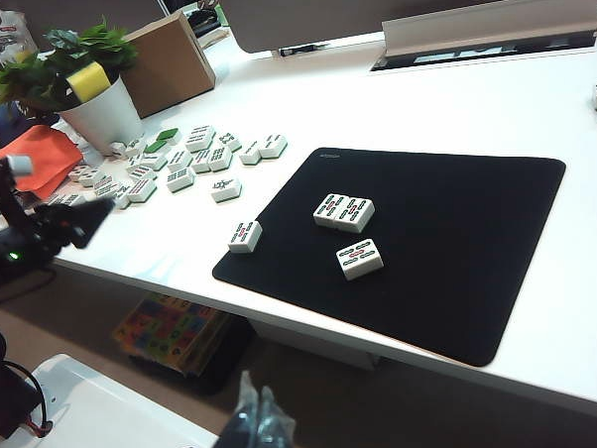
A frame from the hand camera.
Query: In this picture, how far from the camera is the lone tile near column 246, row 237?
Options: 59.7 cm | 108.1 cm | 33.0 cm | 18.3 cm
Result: 59.7 cm
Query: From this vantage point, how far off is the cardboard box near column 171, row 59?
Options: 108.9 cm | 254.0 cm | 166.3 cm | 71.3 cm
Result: 108.9 cm
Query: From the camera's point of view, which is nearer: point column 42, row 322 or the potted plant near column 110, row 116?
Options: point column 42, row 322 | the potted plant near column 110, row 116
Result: the potted plant near column 110, row 116
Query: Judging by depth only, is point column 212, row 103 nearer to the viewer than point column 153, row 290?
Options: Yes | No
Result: No
